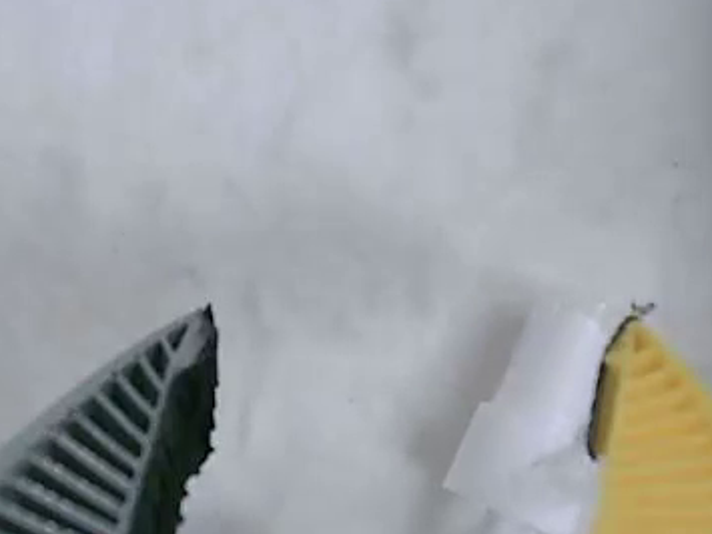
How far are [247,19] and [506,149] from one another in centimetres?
6.3

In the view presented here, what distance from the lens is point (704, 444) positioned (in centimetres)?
11.8

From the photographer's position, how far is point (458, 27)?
0.637 feet

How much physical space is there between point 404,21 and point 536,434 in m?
0.09

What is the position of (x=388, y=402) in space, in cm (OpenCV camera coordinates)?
(0.6, 2.6, 18.1)

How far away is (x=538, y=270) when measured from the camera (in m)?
0.18

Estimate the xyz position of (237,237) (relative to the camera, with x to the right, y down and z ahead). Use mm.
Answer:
(-25, -6, 186)

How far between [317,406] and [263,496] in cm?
2.0

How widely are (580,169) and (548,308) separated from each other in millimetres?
30

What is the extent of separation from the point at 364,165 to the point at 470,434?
5.8 cm

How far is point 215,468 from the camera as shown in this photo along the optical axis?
17.8 centimetres

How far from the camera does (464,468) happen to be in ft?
0.58

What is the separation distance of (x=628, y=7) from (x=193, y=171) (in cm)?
9.9

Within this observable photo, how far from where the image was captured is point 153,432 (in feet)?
0.33

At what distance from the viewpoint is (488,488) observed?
17.6 cm

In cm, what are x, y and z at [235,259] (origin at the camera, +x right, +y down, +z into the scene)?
(-2.5, -0.1, 18.5)

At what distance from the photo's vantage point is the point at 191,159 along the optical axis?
189mm

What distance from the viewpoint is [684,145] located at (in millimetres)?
189
